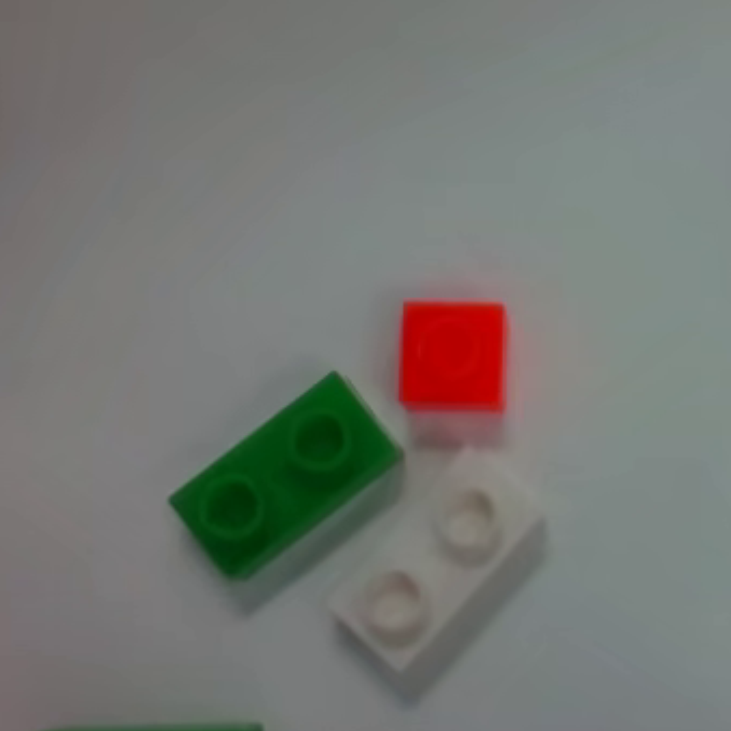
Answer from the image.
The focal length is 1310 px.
How far does the white block at (438, 563) lie from the point of view of this shot in centimetres? 19.0 cm.
how long the green block at (285, 473) in real life
(in centimetres) 3.1 cm.
What's the range from the camera to the red block at (451, 352) in centimetres? 19.5 cm.
how far is it the red block at (451, 352) to the green block at (285, 473)
(in centimetres) 3.0 cm.
need width of the green block at (285, 473)
(in centimetres) 1.6 cm.
